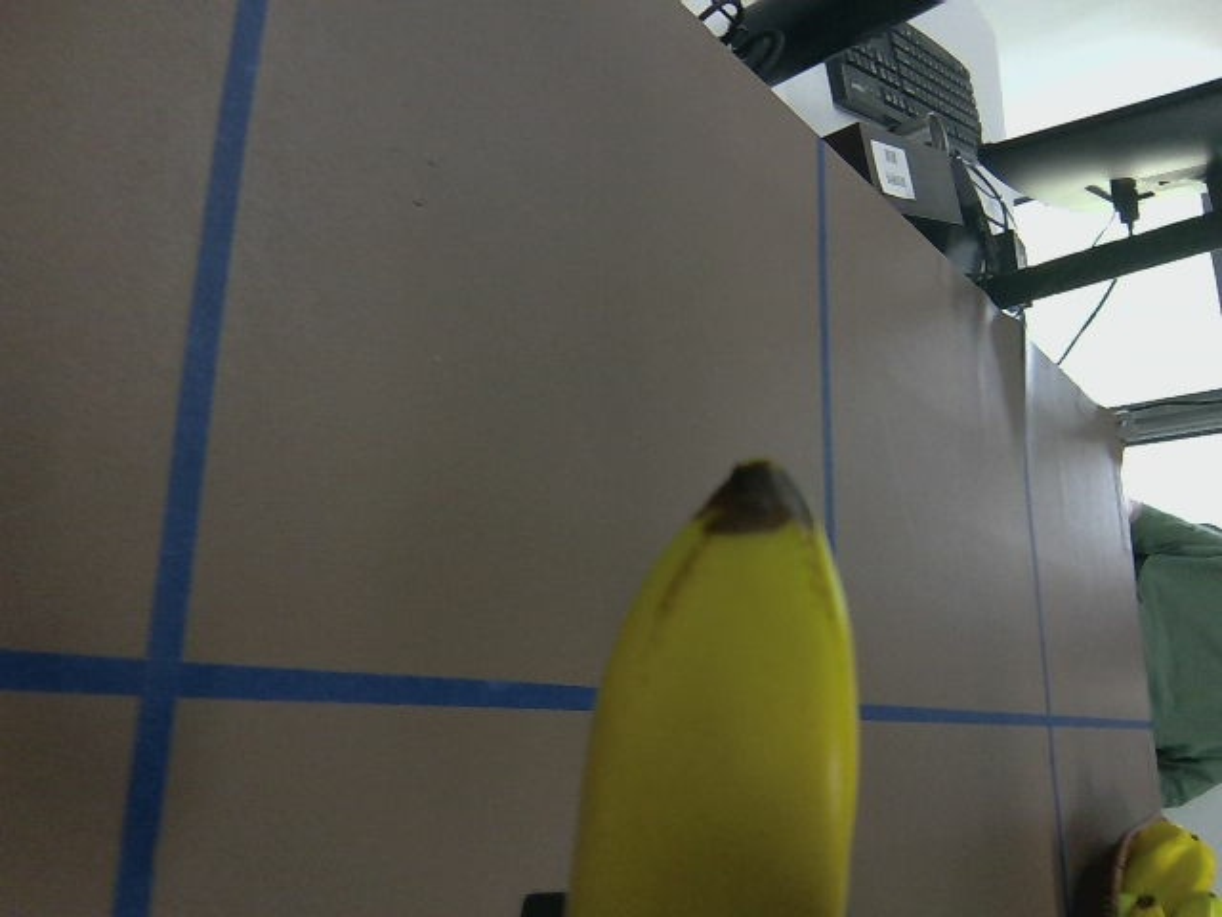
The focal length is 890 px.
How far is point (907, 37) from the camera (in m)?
1.09
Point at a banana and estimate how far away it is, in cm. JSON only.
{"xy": [718, 784], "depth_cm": 12.3}
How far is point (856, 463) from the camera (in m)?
0.61
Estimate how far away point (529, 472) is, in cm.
37.6
